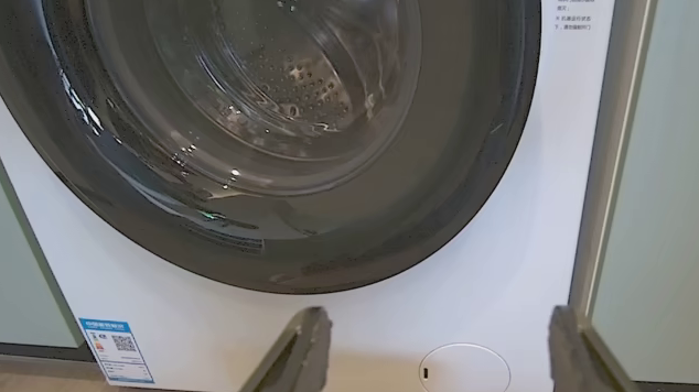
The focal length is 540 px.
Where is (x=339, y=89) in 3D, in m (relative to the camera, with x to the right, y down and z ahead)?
(-0.009, -0.100, 0.531)

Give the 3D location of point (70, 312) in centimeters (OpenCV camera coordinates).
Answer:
(-35.6, 15.1, 74.2)

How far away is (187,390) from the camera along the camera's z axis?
0.76 meters

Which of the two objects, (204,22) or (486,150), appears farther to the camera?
(204,22)

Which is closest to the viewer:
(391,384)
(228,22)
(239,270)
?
(228,22)

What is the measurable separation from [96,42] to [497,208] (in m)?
0.41

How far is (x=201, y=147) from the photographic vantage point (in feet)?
1.92

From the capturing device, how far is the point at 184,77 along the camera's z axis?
1.843 feet

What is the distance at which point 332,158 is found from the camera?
0.55 meters

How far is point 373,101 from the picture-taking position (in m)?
0.52

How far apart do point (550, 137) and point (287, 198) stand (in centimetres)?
26.4

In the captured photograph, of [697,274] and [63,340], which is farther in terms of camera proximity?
[63,340]

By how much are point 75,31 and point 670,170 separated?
1.870 feet

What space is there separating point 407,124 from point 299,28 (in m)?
0.13

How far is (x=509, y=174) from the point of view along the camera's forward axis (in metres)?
0.51

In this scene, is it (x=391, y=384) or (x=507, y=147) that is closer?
(x=507, y=147)

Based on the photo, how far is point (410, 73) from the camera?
48.2cm

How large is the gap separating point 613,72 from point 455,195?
179mm

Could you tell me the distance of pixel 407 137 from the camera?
0.49m

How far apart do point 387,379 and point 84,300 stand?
1.263 feet

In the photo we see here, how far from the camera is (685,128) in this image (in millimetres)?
472

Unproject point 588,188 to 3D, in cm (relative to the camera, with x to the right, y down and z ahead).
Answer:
(23.7, -0.8, 51.8)

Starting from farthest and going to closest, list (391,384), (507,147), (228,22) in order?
(391,384), (228,22), (507,147)
